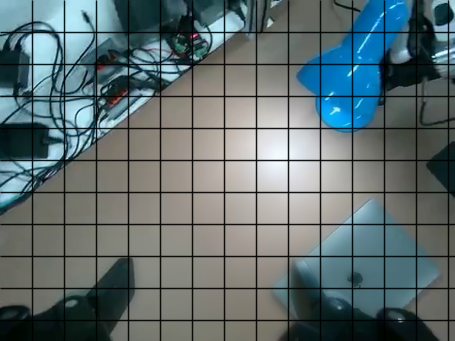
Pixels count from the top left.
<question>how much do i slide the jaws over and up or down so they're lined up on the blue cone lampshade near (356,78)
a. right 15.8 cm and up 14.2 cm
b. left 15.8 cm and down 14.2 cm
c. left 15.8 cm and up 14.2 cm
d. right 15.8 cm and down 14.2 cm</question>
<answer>a.</answer>
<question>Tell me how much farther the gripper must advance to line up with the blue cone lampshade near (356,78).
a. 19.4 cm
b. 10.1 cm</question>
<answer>a.</answer>
